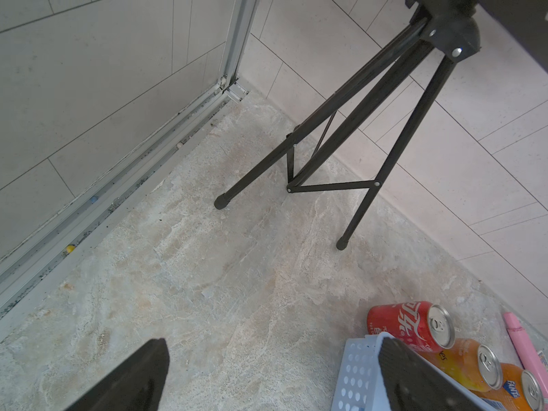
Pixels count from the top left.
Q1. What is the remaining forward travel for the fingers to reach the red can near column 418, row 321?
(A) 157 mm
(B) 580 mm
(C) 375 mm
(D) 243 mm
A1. A

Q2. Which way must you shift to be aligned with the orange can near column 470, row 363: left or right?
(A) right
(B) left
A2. A

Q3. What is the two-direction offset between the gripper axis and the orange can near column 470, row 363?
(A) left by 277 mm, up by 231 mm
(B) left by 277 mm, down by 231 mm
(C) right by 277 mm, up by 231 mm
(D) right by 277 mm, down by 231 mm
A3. D

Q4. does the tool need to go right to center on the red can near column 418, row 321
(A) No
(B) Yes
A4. B

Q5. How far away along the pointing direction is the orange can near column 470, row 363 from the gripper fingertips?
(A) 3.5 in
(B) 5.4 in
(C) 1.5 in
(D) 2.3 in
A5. B

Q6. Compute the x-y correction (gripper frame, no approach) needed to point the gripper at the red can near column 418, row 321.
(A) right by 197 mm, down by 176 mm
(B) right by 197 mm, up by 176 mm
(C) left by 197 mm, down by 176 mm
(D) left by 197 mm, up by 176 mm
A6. A

